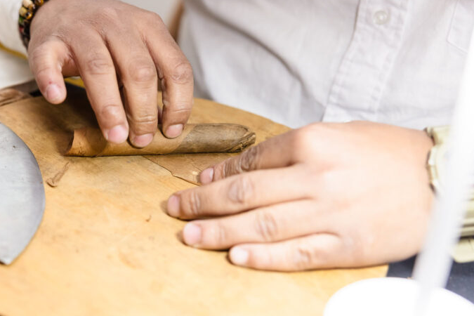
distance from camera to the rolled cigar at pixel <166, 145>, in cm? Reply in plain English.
The range from the camera to the rolled cigar at pixel <166, 145> is 77.5 cm.
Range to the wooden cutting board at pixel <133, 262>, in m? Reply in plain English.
From where the picture was taken, the wooden cutting board at pixel <133, 262> is about 0.656 m away.
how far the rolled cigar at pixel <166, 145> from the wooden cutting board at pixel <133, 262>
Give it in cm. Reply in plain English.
The rolled cigar at pixel <166, 145> and the wooden cutting board at pixel <133, 262> are 15.1 cm apart.
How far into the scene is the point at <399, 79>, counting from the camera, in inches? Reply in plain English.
The range from the camera to the point at <399, 79> is 33.3 in.
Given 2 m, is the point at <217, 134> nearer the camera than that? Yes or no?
yes
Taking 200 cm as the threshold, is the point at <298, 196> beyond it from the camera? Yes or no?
no
